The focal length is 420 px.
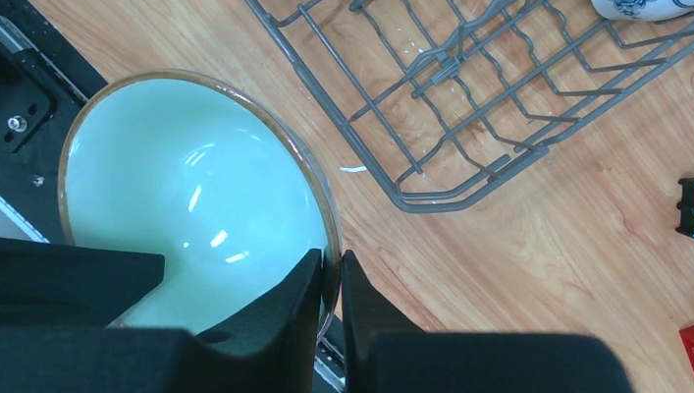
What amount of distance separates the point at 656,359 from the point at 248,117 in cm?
43.6

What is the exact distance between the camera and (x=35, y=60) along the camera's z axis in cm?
36.0

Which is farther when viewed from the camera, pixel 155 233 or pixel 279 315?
pixel 155 233

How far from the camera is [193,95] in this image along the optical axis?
149 mm

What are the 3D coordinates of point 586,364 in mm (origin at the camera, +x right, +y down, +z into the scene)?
(18, 13, 32)

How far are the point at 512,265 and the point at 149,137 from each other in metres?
0.319

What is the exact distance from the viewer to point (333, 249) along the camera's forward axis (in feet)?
0.468

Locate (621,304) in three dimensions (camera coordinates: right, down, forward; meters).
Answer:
(0.249, 0.097, 0.377)

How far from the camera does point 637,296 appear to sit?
0.374 metres

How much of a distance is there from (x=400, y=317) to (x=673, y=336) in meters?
0.426

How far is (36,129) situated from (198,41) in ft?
0.542

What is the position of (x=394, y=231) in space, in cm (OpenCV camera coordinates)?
(4.2, 3.1, 37.4)

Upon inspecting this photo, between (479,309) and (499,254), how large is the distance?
55 millimetres

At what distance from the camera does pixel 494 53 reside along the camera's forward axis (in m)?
0.338

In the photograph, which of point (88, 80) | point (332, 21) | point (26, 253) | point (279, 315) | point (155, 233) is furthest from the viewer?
point (88, 80)

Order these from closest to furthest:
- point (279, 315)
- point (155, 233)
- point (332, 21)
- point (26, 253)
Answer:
1. point (279, 315)
2. point (26, 253)
3. point (155, 233)
4. point (332, 21)

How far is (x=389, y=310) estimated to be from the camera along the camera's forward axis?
89 mm

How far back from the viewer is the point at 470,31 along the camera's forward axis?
328 mm

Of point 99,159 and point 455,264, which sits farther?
point 455,264

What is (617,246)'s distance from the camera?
1.201 ft

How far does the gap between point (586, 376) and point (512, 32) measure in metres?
0.354

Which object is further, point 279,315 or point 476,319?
point 476,319

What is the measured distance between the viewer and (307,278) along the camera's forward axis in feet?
0.363
